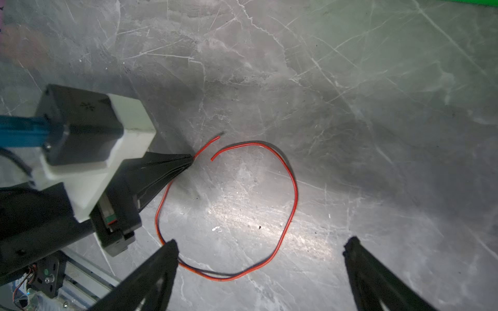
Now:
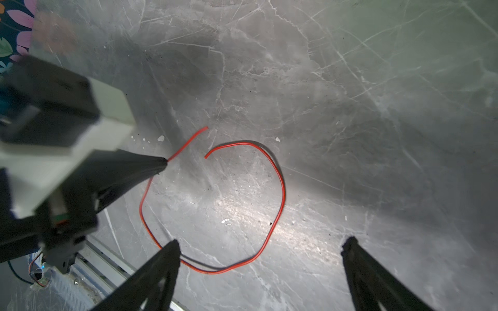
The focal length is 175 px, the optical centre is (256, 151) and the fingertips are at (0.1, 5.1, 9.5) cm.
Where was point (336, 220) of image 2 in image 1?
[321, 219]
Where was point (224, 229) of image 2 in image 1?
[215, 236]
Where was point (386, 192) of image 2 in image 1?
[364, 188]
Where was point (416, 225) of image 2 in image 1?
[392, 217]
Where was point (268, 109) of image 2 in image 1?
[251, 117]
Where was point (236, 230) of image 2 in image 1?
[227, 237]
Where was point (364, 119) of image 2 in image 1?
[340, 121]
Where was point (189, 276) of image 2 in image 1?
[183, 286]
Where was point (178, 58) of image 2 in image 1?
[158, 70]
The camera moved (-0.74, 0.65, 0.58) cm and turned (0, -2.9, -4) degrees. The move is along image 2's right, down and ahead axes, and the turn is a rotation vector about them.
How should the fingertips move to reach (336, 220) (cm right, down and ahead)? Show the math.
Match in image 1: (321, 219)
Lens distortion: small
Without the rotation = (321, 219) rotated by (0, 2.9, 4) degrees = (326, 225)
Shift in x = 326 − 336 = -10 px
Pixels from centre = 326 − 256 = 70 px
Depth = (focal length × move right − pixels from centre × move ahead) ÷ shift = (175 × (-0.74) − 70 × 0.58) ÷ (-10) = (-129.5 − 40.6) ÷ (-10) = -170.1 ÷ (-10) = 17.0 cm
Right of the camera ≈ 7.8 cm
Down from the camera ≈ 6.3 cm
From the fingertips = (right, down, depth) − fingertips = (7.8, 6.3, 17.0) − (0.1, 5.1, 9.5) = (7.7, 1.2, 7.5) cm
Between the fingers? no
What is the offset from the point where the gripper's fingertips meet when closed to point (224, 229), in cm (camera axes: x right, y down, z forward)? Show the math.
Match in image 1: (215, 236)
Lens distortion: small
Without the rotation = (215, 236) rotated by (0, 2.9, 4) degrees = (219, 232)
Shift in x = 219 − 224 = -5 px, too small to triangulate
Depth ≈ 21.4 cm
Right of the camera ≈ -3.9 cm
Down from the camera ≈ 9.0 cm
From the fingertips = (right, down, depth) − fingertips = (-3.9, 9.0, 21.4) − (0.1, 5.1, 9.5) = (-4.0, 3.9, 11.9) cm
Between the fingers? no
